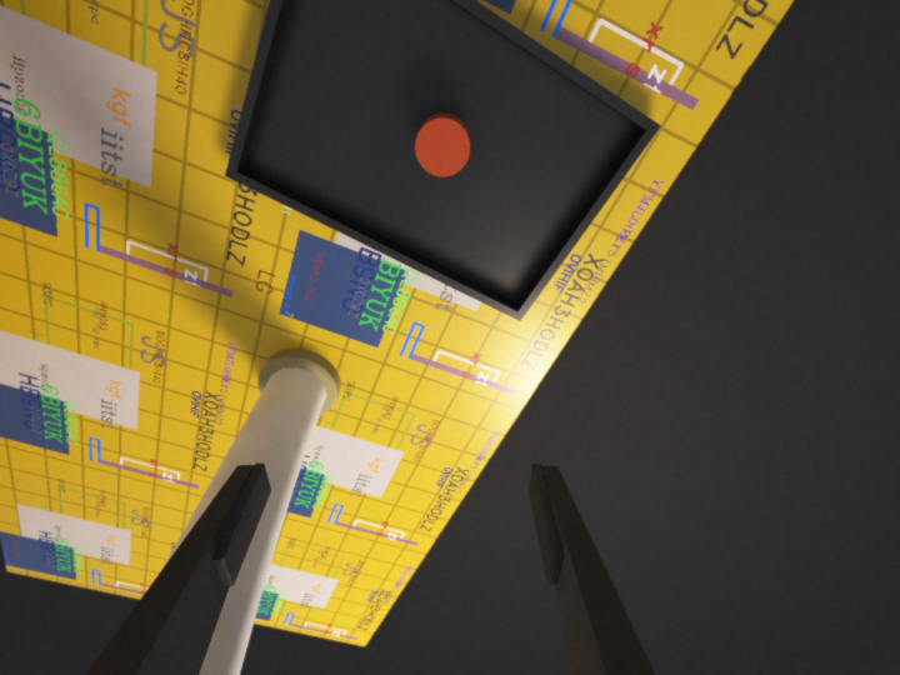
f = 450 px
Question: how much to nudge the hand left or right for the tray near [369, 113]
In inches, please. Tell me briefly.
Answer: Approximately 1.9 inches left.

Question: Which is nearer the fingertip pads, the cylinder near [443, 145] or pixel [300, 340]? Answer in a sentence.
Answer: The cylinder near [443, 145] is nearer.

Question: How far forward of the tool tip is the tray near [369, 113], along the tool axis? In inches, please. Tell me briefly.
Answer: 13.0 inches from the fingertips.

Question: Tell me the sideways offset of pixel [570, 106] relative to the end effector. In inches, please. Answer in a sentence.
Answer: That's 4.7 inches right.

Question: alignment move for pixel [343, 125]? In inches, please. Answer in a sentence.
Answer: Slide 2.8 inches left and 2.1 inches up.

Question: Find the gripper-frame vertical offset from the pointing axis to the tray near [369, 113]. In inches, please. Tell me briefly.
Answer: 2.5 inches up in the tool frame.

